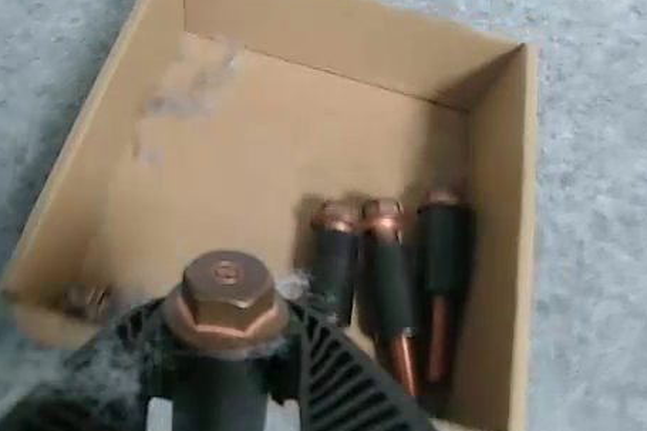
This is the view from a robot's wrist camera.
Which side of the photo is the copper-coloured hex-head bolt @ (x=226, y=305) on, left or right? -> left
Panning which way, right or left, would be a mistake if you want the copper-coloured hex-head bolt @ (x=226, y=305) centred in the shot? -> right
